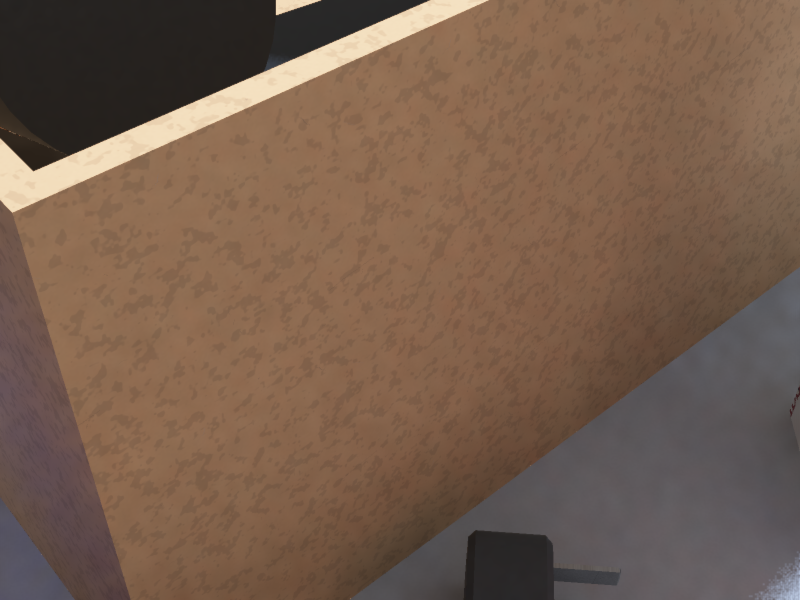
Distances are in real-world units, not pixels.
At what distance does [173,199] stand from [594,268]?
0.15 metres

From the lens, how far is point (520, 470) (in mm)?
340

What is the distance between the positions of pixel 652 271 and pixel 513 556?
0.313 feet

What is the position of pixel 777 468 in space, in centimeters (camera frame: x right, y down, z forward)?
(11.7, 5.2, 34.3)

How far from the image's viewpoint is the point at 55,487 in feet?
0.81

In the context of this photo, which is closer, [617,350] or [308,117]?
[308,117]

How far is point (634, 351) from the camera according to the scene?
0.35 metres

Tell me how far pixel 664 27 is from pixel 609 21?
23mm

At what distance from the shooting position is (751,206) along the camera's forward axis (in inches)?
13.75

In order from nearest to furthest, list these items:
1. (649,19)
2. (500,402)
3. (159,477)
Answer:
1. (159,477)
2. (649,19)
3. (500,402)

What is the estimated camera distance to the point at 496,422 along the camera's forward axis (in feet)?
1.02

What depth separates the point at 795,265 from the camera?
1.333ft

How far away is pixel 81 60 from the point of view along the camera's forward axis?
25.3cm

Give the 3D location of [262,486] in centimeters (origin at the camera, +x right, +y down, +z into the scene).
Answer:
(-3.1, 4.2, 24.9)

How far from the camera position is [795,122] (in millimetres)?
337

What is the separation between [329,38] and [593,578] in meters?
0.20

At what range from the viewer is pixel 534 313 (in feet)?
0.95

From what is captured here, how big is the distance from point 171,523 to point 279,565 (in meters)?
0.05

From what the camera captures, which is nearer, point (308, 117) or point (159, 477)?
point (308, 117)

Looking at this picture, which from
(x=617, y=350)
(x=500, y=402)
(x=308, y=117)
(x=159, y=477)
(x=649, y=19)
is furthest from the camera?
(x=617, y=350)

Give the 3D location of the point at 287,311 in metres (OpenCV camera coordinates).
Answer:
(-0.022, 0.002, 0.221)

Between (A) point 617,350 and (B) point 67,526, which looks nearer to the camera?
(B) point 67,526

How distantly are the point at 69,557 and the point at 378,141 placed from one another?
14.2 centimetres
